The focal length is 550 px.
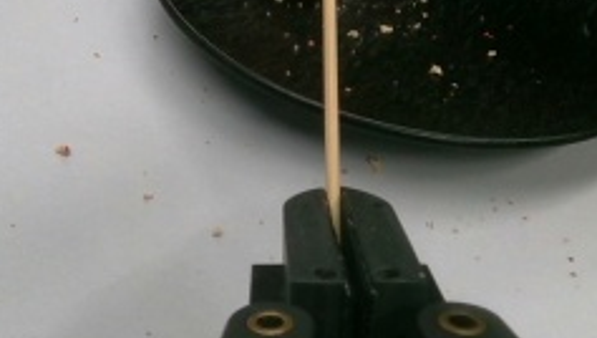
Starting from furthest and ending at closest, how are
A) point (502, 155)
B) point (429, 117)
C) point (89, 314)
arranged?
point (502, 155) → point (429, 117) → point (89, 314)

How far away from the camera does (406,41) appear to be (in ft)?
0.688

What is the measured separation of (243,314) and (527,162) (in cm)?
14.5

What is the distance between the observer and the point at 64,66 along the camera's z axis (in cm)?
19.3

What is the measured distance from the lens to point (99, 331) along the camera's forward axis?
130mm

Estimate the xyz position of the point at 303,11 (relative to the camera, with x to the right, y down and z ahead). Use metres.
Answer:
(0.002, -0.060, 0.213)

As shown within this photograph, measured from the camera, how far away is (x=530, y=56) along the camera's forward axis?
211mm

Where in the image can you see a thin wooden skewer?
(331,54)

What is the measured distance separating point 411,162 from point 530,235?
0.139 ft

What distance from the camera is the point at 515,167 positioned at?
7.31 inches

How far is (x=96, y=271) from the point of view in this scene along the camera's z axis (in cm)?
14.1

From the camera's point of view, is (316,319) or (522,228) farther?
(522,228)

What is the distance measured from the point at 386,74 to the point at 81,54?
109 mm

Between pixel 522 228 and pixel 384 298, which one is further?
pixel 522 228

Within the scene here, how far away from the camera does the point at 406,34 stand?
0.700 feet

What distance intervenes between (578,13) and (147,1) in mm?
176

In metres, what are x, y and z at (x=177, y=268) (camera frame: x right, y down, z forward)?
(-0.033, 0.027, 0.145)

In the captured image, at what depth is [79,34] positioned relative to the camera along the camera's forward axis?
20.6 cm
